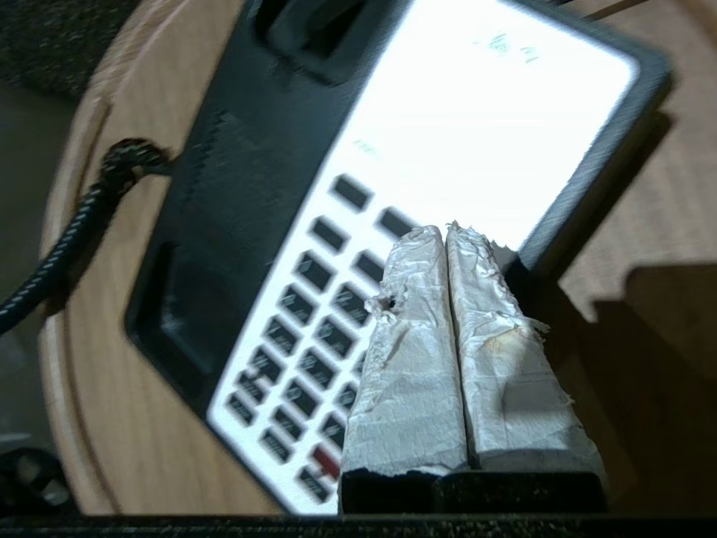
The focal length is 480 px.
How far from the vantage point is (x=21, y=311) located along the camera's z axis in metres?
0.322

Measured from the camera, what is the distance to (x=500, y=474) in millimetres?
62

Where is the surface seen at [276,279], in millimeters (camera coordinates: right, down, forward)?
(-33, 4, 198)

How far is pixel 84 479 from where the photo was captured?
300 mm

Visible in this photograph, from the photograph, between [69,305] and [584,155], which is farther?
[69,305]

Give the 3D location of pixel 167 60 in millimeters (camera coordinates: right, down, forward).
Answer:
(-102, -112, 268)

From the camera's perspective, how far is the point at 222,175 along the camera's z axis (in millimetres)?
212

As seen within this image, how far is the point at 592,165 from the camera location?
13.2cm

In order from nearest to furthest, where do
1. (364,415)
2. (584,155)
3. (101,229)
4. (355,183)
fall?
1. (364,415)
2. (584,155)
3. (355,183)
4. (101,229)

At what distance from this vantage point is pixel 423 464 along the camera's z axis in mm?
67

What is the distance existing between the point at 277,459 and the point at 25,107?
43.3 centimetres

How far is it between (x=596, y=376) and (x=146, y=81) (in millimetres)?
271

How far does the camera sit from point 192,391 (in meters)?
0.229

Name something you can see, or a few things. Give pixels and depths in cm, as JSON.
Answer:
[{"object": "keys", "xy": [297, 304], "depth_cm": 19.3}]

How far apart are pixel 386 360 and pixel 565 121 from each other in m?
0.096

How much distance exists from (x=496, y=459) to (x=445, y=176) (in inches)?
4.14

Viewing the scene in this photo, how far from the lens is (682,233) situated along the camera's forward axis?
0.520 feet

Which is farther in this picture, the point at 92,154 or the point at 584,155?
the point at 92,154
